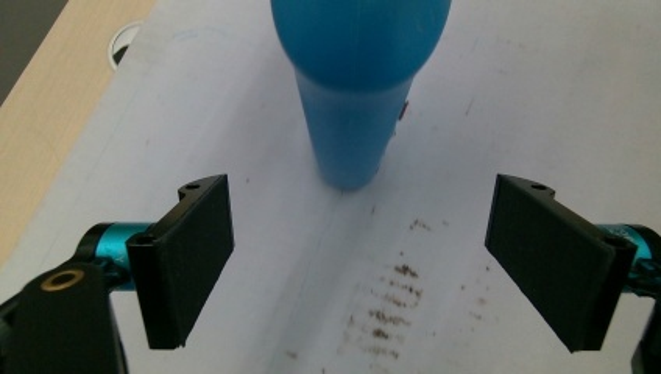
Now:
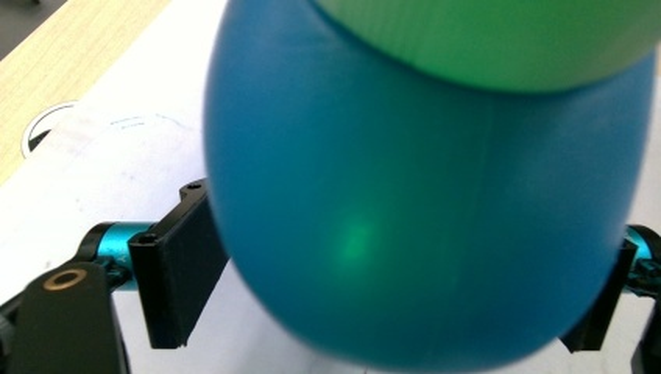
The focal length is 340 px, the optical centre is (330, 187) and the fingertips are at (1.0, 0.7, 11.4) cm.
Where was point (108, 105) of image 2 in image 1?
[168, 21]
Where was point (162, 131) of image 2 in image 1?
[212, 41]
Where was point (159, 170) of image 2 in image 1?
[214, 72]
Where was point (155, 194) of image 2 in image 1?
[211, 90]
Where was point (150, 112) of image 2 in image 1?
[201, 25]
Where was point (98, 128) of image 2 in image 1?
[164, 41]
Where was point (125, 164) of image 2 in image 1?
[187, 68]
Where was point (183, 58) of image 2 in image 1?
out of view
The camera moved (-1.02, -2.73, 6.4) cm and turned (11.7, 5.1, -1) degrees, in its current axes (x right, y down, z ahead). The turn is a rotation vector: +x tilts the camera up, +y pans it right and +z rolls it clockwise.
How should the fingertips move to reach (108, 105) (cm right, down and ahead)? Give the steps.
In image 1: (168, 21)
Lens distortion: small
Without the rotation = (168, 21) rotated by (-11.7, -5.1, 1) degrees = (146, 92)
Shift in x = 146 - 108 = 38 px
Pixels from centre = 146 - 330 = -184 px
Depth = (focal length * move right - pixels from centre * move ahead) / shift = (340 * (-1.02) - (-184) * 6.4) / 38 = (-346.8 - (-1177.6)) / 38 = 830.8 / 38 = 21.9 cm
Right of the camera ~ -14.5 cm
Down from the camera ~ -5.4 cm
From the fingertips = (right, down, depth) - fingertips = (-14.5, -5.4, 21.9) - (1.0, 0.7, 11.4) = (-15.5, -6.1, 10.5) cm
Is that point where the fingertips would close? no
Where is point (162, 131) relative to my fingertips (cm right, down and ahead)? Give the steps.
In image 1: (212, 41)
Lens distortion: small
Without the rotation = (212, 41) rotated by (-11.7, -5.1, 1) degrees = (188, 112)
Shift in x = 188 - 162 = 26 px
Pixels from centre = 188 - 330 = -142 px
Depth = (focal length * move right - pixels from centre * move ahead) / shift = (340 * (-1.02) - (-142) * 6.4) / 26 = (-346.8 - (-908.8)) / 26 = 562 / 26 = 21.6 cm
Right of the camera = (x - centre x) * depth / focal length = (162 - 330) * 21.6 / 340 = -10.7 cm
Down from the camera = (y - centre y) * depth / focal length = (131 - 187) * 21.6 / 340 = -3.6 cm
From the fingertips = (right, down, depth) - fingertips = (-10.7, -3.6, 21.6) - (1.0, 0.7, 11.4) = (-11.7, -4.3, 10.2) cm
Is that point where the fingertips would close? no
